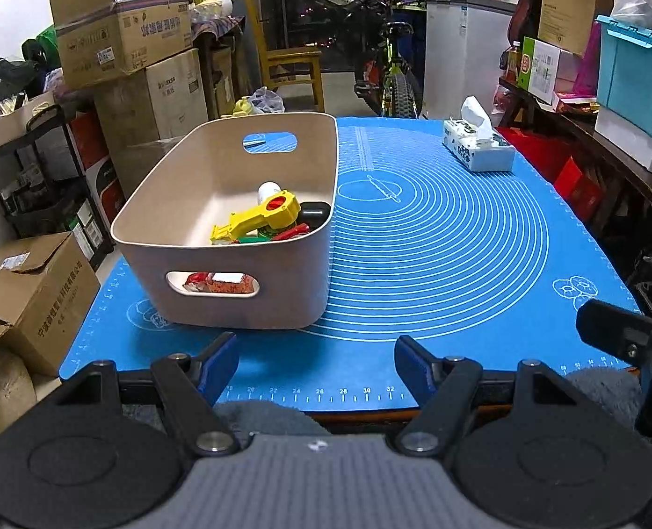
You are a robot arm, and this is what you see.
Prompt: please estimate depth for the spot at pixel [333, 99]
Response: 2.445 metres

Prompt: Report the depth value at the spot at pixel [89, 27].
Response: 0.666 metres

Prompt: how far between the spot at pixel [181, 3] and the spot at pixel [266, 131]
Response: 1.013 metres

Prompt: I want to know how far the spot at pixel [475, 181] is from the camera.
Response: 0.550 metres

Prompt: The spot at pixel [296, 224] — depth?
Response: 0.443 metres

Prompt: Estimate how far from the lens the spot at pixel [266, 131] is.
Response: 0.489 metres

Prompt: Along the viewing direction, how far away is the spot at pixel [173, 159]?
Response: 0.405 metres

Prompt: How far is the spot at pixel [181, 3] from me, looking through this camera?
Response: 0.956 metres

